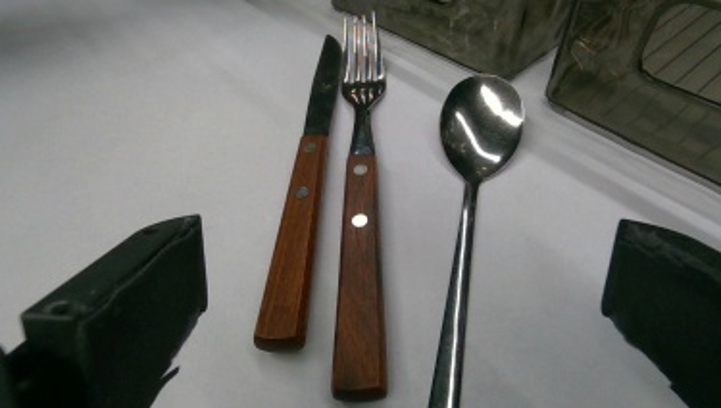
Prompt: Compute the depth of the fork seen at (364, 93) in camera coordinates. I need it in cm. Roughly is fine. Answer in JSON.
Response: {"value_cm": 22}

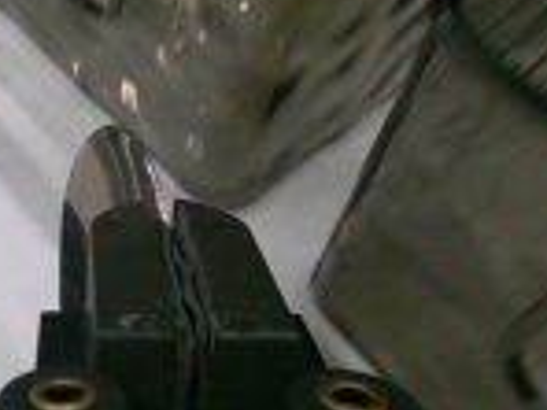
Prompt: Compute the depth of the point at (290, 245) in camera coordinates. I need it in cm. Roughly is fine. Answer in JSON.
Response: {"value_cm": 17}

